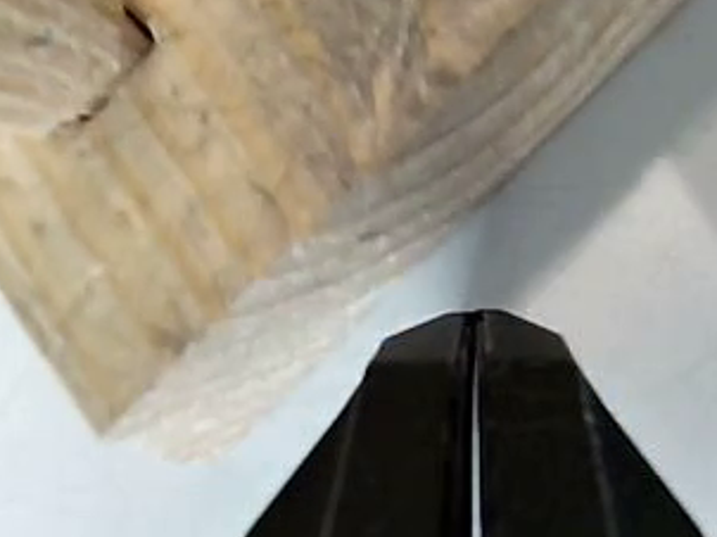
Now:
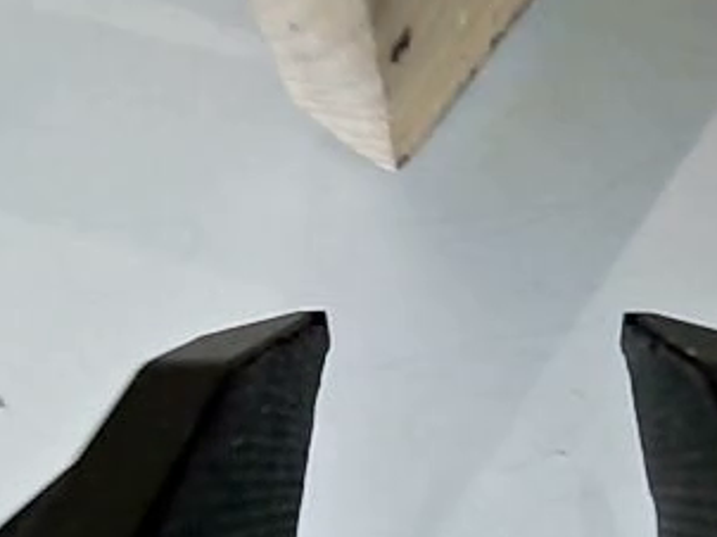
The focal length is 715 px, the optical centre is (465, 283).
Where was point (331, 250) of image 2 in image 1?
hidden
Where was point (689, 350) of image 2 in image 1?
on the gripper
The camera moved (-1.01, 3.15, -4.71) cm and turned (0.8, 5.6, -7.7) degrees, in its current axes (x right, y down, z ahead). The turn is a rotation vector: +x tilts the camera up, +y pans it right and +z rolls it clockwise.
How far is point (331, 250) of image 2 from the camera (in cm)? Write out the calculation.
Same point in image 1: hidden, so can't triangulate
Depth ≈ 13.7 cm
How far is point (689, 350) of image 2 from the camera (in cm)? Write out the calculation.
Same point in image 1: it moves with the camera, so can't triangulate
Depth ≈ 7.8 cm
